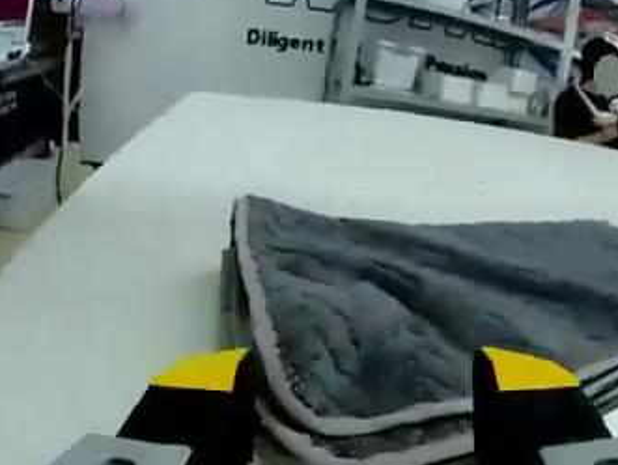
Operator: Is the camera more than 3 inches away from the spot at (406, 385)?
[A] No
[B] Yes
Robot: [B] Yes
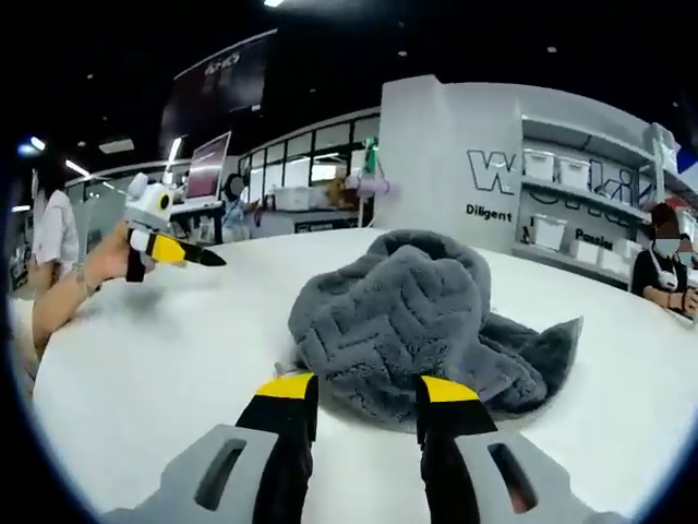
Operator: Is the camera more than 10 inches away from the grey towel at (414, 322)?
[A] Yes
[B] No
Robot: [B] No
